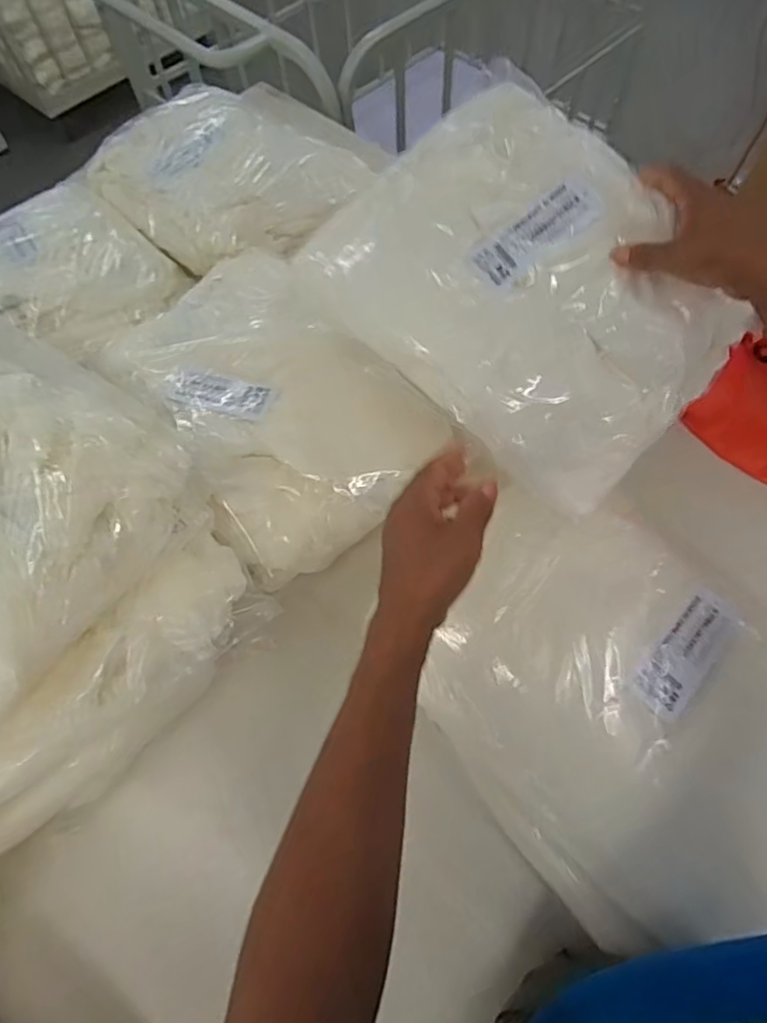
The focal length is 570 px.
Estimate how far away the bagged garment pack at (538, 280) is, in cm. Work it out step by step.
Opposite edges: (398, 158), (675, 420)
Physical size ≈ 35.2 cm
Size in pixels = √((675 - 398)² + (420 - 158)²) = 381 px
Depth = focal length · physical size / size in pixels = 570 · 35.2 / 381 = 52.7 cm
